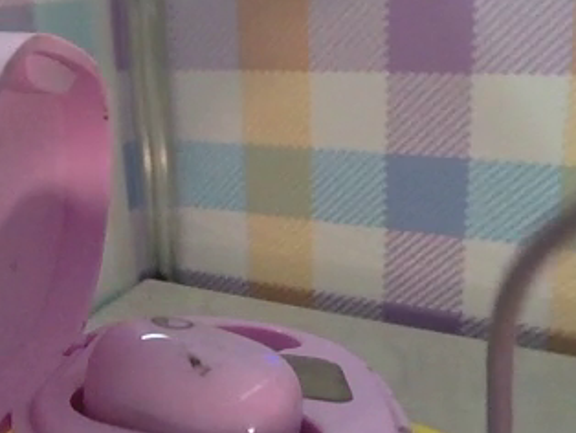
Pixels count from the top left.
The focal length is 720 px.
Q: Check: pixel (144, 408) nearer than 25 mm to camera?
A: no
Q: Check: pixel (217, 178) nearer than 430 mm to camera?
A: no
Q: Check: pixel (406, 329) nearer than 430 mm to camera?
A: no
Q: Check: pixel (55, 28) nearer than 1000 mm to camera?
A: yes
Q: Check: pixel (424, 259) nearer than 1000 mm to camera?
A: yes
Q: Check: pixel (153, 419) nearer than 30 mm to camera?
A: no
